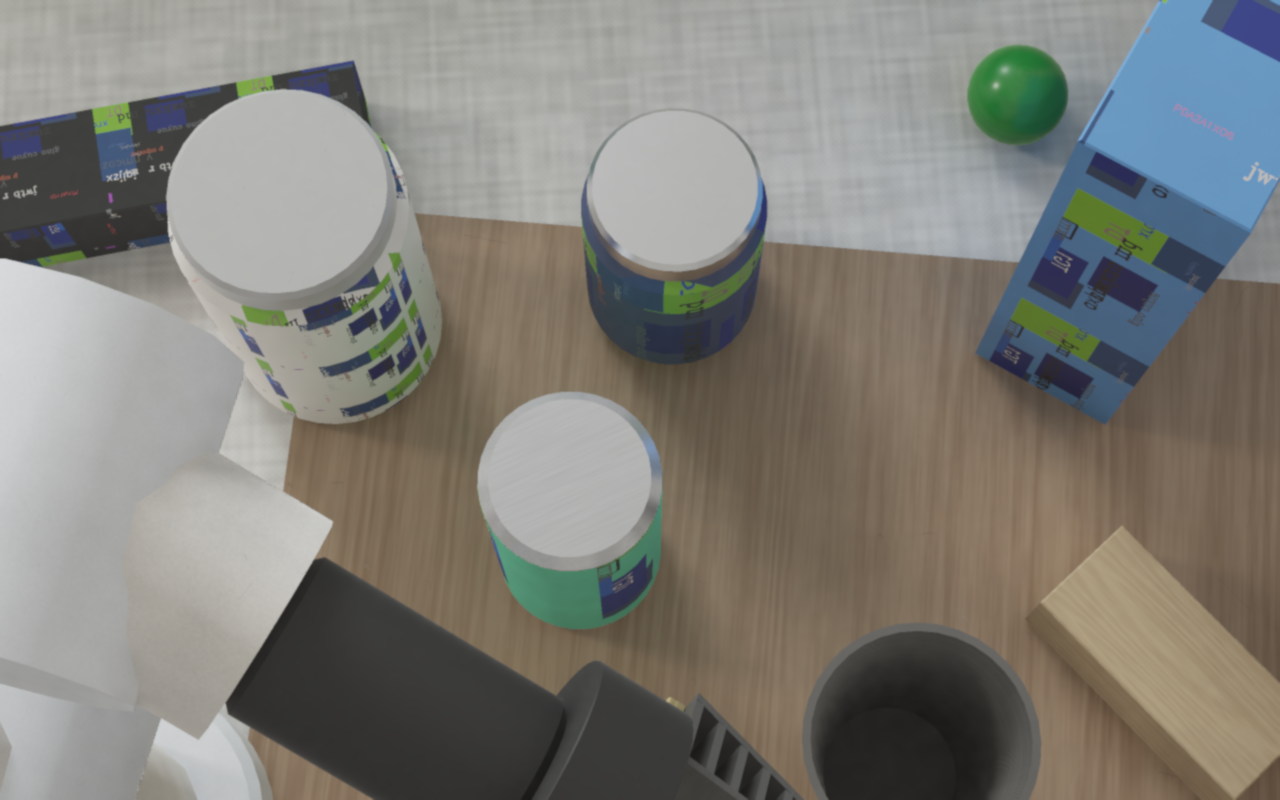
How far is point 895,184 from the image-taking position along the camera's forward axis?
0.90 meters

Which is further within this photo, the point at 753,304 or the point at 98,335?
the point at 753,304

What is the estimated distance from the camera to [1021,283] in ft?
2.60

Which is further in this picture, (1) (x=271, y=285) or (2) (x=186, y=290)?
(2) (x=186, y=290)

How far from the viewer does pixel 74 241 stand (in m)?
0.88

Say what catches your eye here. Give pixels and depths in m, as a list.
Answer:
- ball (1017, 94): 0.872 m
- can (573, 508): 0.738 m

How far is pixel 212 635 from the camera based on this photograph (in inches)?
20.11

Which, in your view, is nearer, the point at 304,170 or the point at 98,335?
the point at 98,335

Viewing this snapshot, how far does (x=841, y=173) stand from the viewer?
2.972 feet

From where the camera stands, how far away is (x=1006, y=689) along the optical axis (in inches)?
29.30

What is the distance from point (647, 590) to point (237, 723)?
0.17 metres

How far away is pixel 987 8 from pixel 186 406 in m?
0.52

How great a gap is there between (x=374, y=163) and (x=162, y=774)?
0.756 ft

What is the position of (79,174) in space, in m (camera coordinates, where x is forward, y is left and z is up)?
(0.861, 0.231, 0.093)

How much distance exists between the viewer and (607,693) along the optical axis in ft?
1.77

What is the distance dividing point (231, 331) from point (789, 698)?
0.870 feet

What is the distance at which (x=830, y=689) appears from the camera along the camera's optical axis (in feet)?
2.48

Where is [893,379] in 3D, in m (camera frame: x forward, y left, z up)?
(0.879, -0.107, 0.009)
